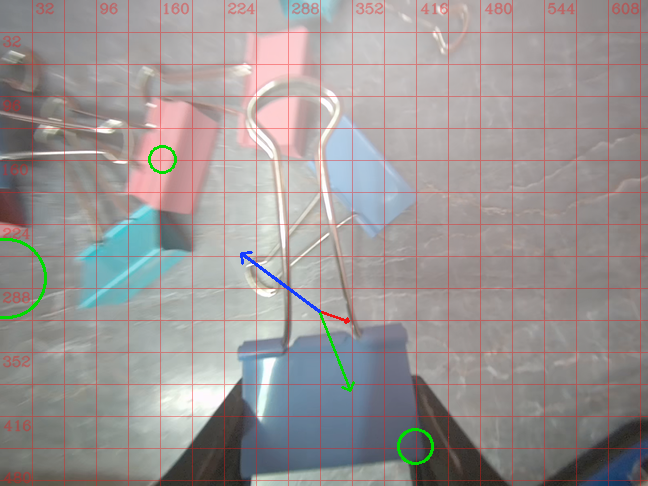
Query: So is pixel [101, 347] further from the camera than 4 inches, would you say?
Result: yes
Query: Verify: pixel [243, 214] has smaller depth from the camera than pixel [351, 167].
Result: no
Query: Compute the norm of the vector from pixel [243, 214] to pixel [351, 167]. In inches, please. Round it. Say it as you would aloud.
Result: three inches
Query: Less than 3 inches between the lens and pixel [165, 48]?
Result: no
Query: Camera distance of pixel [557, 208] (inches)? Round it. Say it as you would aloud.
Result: six inches
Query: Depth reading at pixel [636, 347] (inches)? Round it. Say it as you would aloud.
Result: six inches
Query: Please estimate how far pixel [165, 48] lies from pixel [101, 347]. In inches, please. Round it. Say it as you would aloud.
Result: seven inches
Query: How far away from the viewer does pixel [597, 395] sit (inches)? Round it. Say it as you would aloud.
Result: six inches
